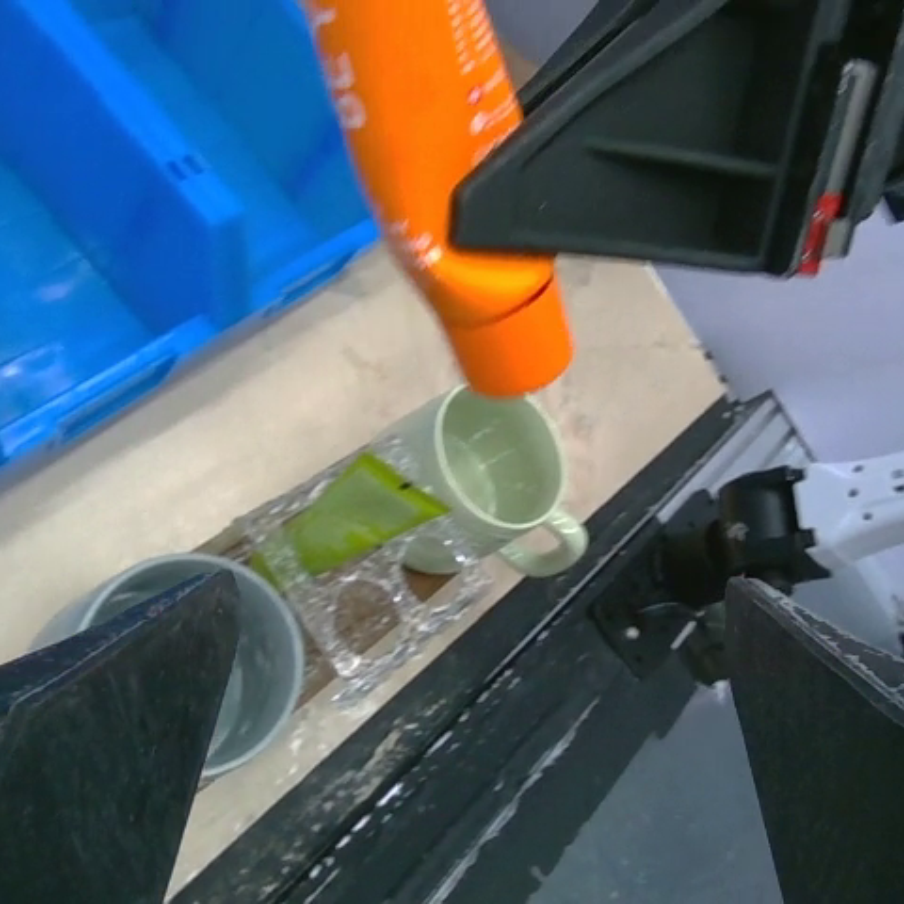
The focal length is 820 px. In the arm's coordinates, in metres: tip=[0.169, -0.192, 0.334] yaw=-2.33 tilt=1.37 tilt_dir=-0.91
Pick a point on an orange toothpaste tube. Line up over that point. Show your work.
Orange toothpaste tube: at (411, 57)
Spot straight below the gripper: (95, 762)
Gap right in the image ≈ -0.037 m, after correcting for the viewing angle (in raw pixels, the point is right of the landing spot)
Gap up in the image ≈ 0.088 m
Image right, in the arm's axes = (cos(yaw), sin(yaw)) = (cos(-2.33), sin(-2.33)) = (-0.688, -0.725)
Image up, in the arm's axes = (-sin(yaw), cos(yaw)) = (0.725, -0.688)
Move = gap right · image right + gap up · image up = -0.037 · (-0.688, -0.725) + 0.088 · (0.725, -0.688) = (0.089, -0.034) m
Target = tip + move = (0.169, -0.192) + (0.089, -0.034) = (0.258, -0.226) m
Distance to move = √(0.089² + (-0.034)²) = 0.095 m
Lined up already (within 0.02 m)? 0.095 ≥ 0.02, so no
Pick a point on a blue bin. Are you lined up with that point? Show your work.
Blue bin: at (46, 174)
Spot straight below the gripper: (95, 762)
Gap right in the image ≈ -0.099 m
Gap up in the image ≈ 0.295 m
Image right, in the arm's axes = (cos(yaw), sin(yaw)) = (cos(-2.33), sin(-2.33)) = (-0.688, -0.725)
Image up, in the arm's axes = (-sin(yaw), cos(yaw)) = (0.725, -0.688)
Move = gap right · image right + gap up · image up = -0.099 · (-0.688, -0.725) + 0.295 · (0.725, -0.688) = (0.282, -0.131) m
Target = tip + move = (0.169, -0.192) + (0.282, -0.131) = (0.451, -0.323) m
Distance to move = √(0.282² + (-0.131)²) = 0.311 m
Lined up (within 0.02 m)? 0.311 ≥ 0.02, so no
